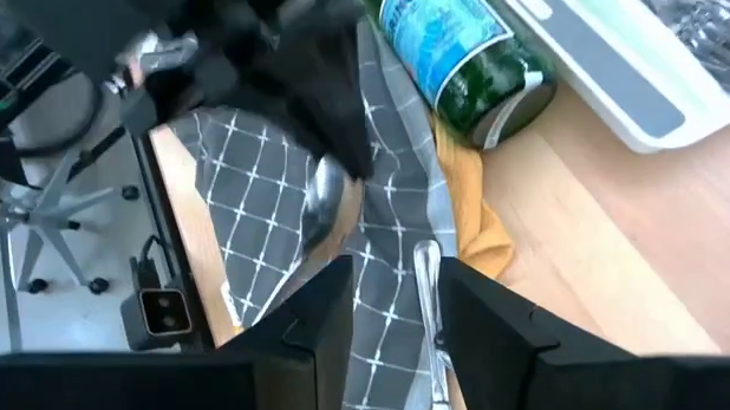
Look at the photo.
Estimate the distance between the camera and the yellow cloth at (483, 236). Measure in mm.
271

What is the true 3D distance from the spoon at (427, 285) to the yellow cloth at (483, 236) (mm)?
54

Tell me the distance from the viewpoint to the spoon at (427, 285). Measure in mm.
279

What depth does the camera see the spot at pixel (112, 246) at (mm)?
1585

